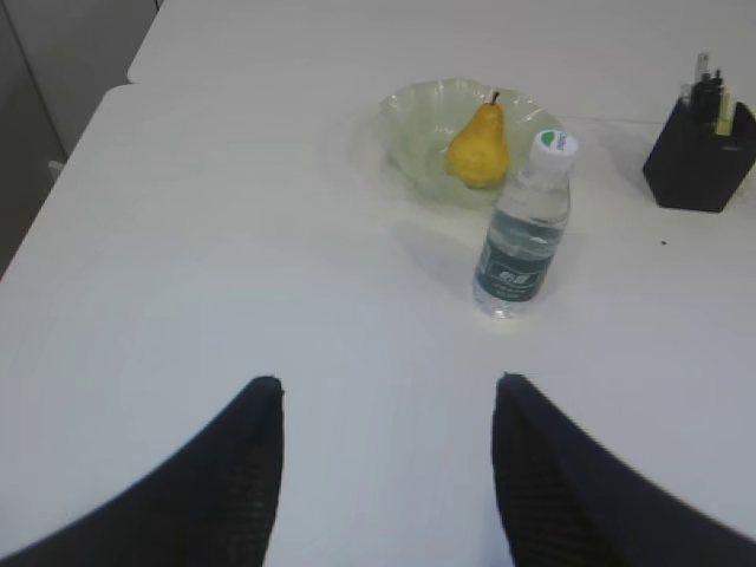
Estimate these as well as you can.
Measured across, the cap located at (x=555, y=148) comes to 1.1 inches.
The bottle located at (x=528, y=223) has a width of 2.1 inches.
From where the picture was taken, the black pen holder located at (x=693, y=170) is about 24.0 inches away.
